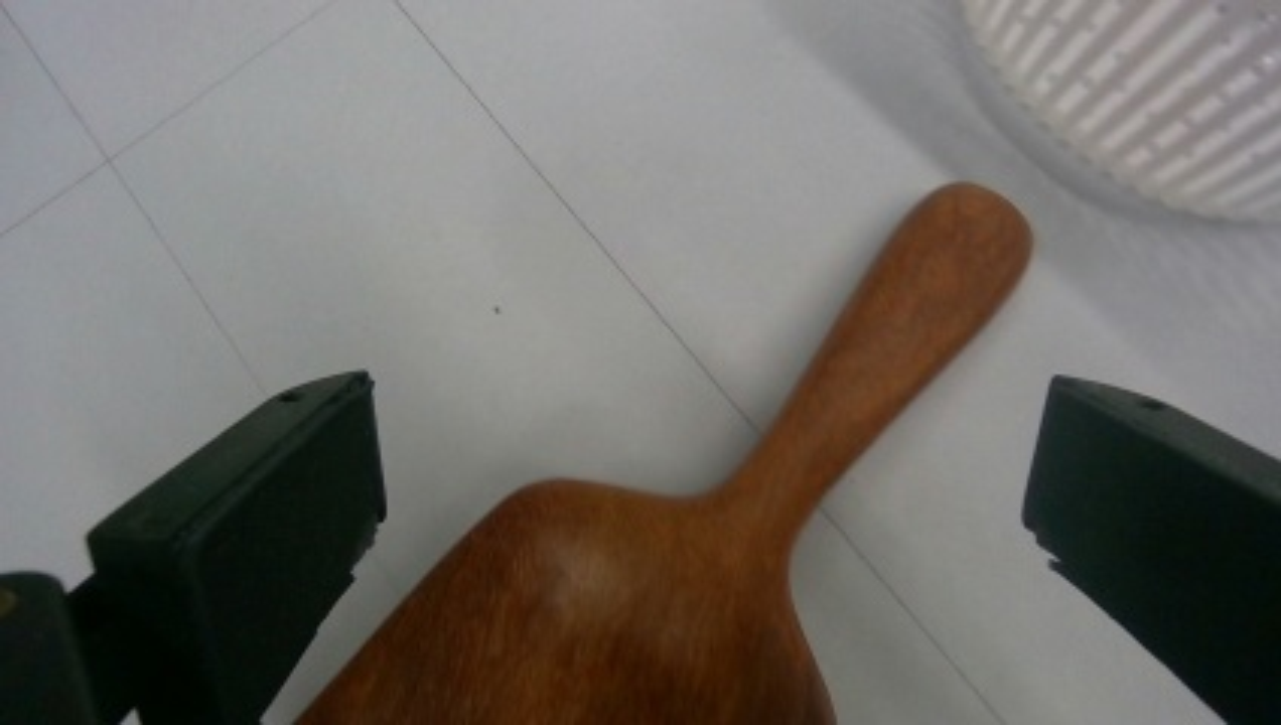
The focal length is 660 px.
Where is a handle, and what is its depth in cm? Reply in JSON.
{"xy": [950, 264], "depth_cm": 14.4}
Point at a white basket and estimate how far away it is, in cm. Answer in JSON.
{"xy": [1146, 77], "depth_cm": 15.3}
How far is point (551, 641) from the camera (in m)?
0.114
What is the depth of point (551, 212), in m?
0.175
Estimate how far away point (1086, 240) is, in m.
0.165
